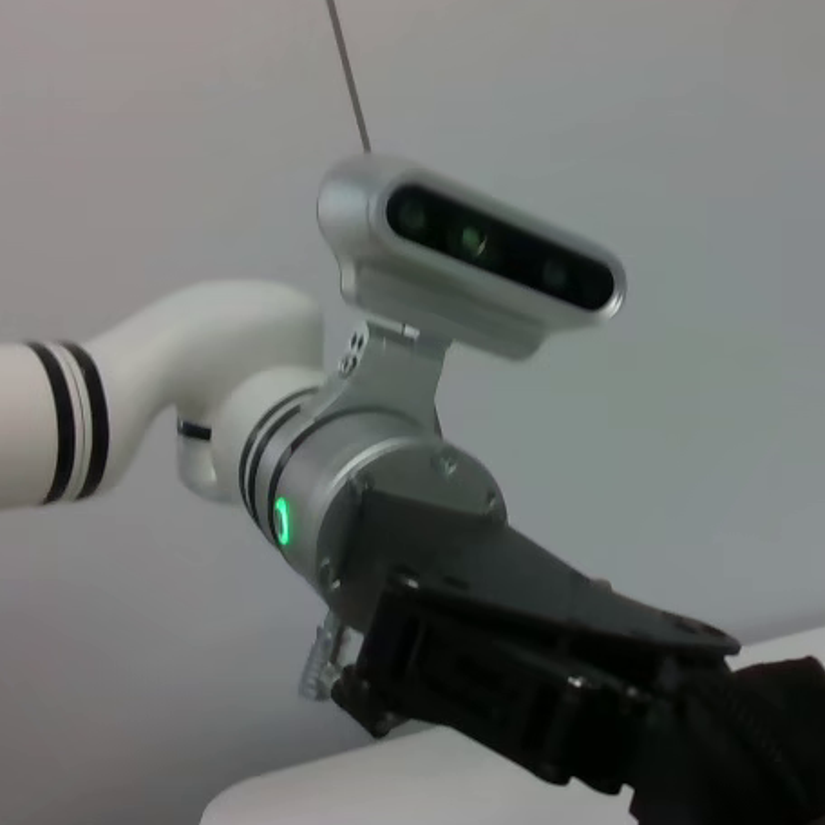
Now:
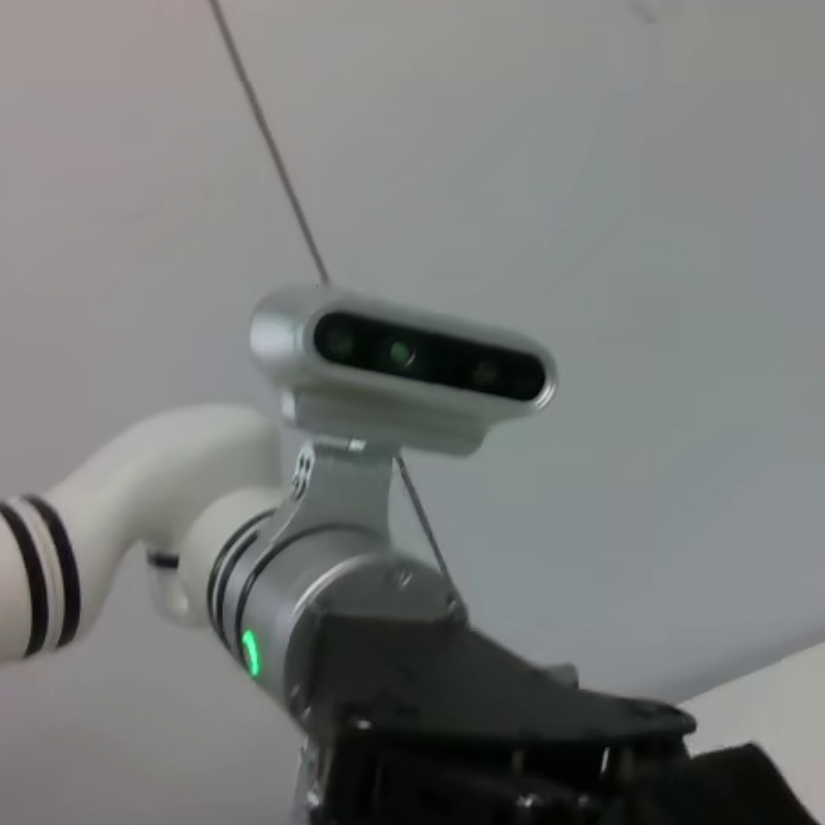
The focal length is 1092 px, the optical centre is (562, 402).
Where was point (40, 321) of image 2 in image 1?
[91, 187]
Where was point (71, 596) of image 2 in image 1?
[99, 448]
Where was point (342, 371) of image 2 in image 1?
[411, 248]
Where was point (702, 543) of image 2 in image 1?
[716, 510]
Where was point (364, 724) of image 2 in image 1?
[413, 583]
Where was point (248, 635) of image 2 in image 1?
[281, 504]
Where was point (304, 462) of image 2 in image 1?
[357, 340]
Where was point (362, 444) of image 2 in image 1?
[416, 332]
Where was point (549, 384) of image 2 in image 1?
[616, 296]
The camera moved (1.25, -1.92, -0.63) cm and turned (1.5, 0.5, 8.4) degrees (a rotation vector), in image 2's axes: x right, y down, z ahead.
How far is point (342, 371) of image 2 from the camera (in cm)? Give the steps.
Same point in image 1: (411, 248)
Lens distortion: small
With the camera's turn undone = (411, 248) rotated by (-1.5, -0.5, -8.4) degrees = (383, 301)
Shift in y = 301 − 371 = -70 px
Pixels from centre = 301 − 402 = -101 px
Depth = (focal length × move down − pixels from centre × move ahead) / shift = (1092 × (-1.92) − (-101) × (-0.63)) / (-70) = (-2096.64 − 63.63) / (-70) = -2160.27 / (-70) = 30.9 cm
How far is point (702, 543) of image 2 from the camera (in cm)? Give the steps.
Same point in image 1: (716, 510)
Lens distortion: small
With the camera's turn undone = (716, 510) rotated by (-1.5, -0.5, -8.4) degrees = (723, 516)
Shift in y = 516 − 543 = -27 px
Pixels from centre = 516 − 402 = 114 px
Depth = (focal length × move down − pixels from centre × move ahead) / shift = (1092 × (-1.92) − 114 × (-0.63)) / (-27) = (-2096.64 − (-71.82)) / (-27) = -2024.82 / (-27) = 75.0 cm
